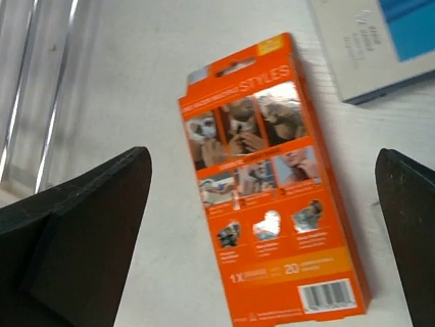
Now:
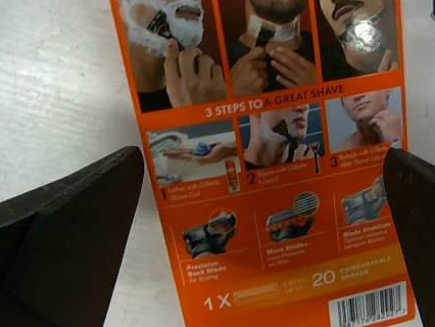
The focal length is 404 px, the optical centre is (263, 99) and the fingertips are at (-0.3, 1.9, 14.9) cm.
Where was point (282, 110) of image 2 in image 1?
[252, 164]
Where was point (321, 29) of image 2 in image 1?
[264, 121]
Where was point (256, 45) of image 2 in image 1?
[236, 133]
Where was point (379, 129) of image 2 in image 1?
[304, 171]
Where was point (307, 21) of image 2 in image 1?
[257, 118]
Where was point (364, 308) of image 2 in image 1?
[323, 296]
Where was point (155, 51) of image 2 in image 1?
[198, 142]
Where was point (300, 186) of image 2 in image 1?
[267, 206]
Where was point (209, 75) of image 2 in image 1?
[219, 149]
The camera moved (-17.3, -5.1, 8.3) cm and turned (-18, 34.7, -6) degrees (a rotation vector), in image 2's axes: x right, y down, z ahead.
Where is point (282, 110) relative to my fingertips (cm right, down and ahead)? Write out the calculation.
Same point in image 1: (252, 164)
Lens distortion: small
With the camera's turn undone = (252, 164) rotated by (18, -34.7, 6) degrees = (-37, 14)
Disparity in x = -37 - 282 = -319 px
Pixels from centre = -37 - 263 = -300 px
Depth = (focal length * move right - pixels from centre * move ahead) / disparity = (404 * (-17.3) - (-300) * 8.3) / (-319) = (-6989.2 - (-2490)) / (-319) = -4499.2 / (-319) = 14.1 cm
Right of the camera = (x - centre x) * depth / focal length = (282 - 263) * 14.1 / 404 = 0.7 cm
Down from the camera = (y - centre y) * depth / focal length = (110 - 99) * 14.1 / 404 = 0.4 cm
Offset = (right, down, depth) - fingertips = (0.7, 0.4, 14.1) - (-0.3, 1.9, 14.9) = (1.0, -1.5, -0.8) cm
Between the fingers? maybe
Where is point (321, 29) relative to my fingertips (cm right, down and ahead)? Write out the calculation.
Same point in image 1: (264, 121)
Lens distortion: small
With the camera's turn undone = (264, 121) rotated by (18, -34.7, 6) degrees = (-18, -38)
Disparity in x = -18 - 321 = -339 px
Pixels from centre = -18 - 263 = -281 px
Depth = (focal length * move right - pixels from centre * move ahead) / disparity = (404 * (-17.3) - (-281) * 8.3) / (-339) = (-6989.2 - (-2332.3)) / (-339) = -4656.9 / (-339) = 13.7 cm
Right of the camera = (x - centre x) * depth / focal length = (321 - 263) * 13.7 / 404 = 2.0 cm
Down from the camera = (y - centre y) * depth / focal length = (29 - 99) * 13.7 / 404 = -2.4 cm
Offset = (right, down, depth) - fingertips = (2.0, -2.4, 13.7) - (-0.3, 1.9, 14.9) = (2.3, -4.3, -1.2) cm
Between the fingers? no
